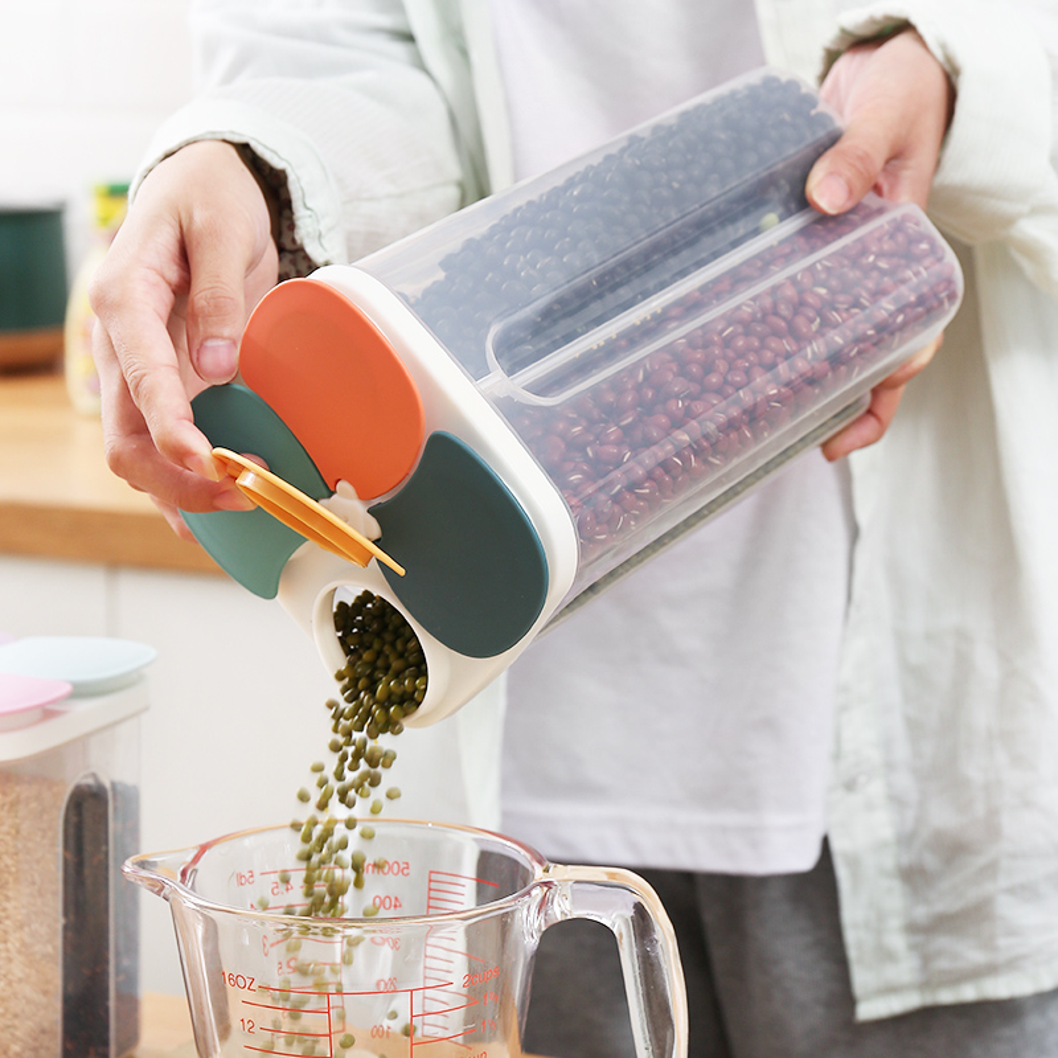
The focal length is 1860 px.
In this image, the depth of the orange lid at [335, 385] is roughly twenty-one inches.
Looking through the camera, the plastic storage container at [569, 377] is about twenty-two inches away.
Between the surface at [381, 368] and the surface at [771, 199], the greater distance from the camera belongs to the surface at [771, 199].
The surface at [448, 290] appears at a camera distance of twenty-one inches.
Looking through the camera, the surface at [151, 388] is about twenty-two inches away.
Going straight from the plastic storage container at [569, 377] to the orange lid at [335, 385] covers three inches.
